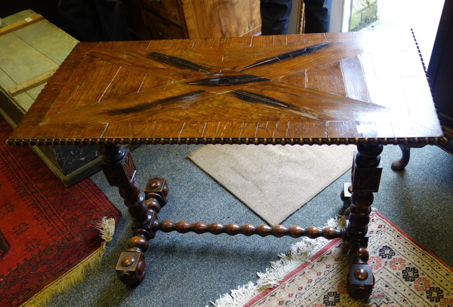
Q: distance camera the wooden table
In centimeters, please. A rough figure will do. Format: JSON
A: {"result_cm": 144}
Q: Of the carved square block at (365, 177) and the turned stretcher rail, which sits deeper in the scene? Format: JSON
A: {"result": "turned stretcher rail"}
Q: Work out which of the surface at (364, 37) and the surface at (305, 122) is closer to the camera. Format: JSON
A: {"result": "surface at (305, 122)"}
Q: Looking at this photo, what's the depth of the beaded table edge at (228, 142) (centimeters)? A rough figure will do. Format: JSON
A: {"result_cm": 138}
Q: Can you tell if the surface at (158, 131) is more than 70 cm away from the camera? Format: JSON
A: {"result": true}
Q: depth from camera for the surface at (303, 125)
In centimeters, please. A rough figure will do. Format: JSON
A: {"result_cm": 138}
